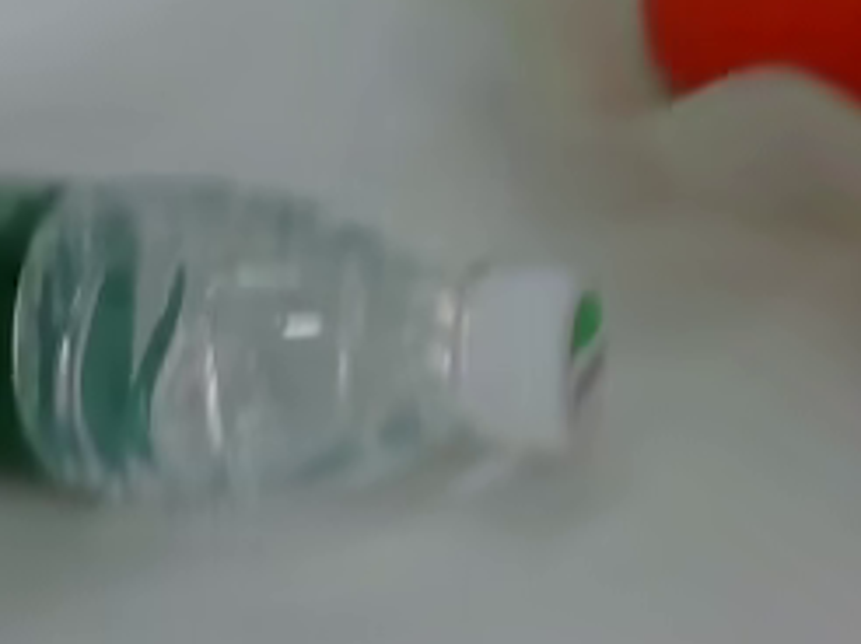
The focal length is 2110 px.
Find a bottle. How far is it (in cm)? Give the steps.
Position in the image: (183, 341)
Endpoints: (127, 495), (134, 184)
Size in pixels = sqrt((134 - 127)**2 + (495 - 184)**2) = 311 px
Actual size ~ 5.7 cm
Depth = focal length * actual size / size in pixels = 2110 * 5.7 / 311 = 38.7 cm
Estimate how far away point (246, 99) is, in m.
0.51
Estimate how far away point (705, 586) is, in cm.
35.9
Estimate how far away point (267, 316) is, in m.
0.37
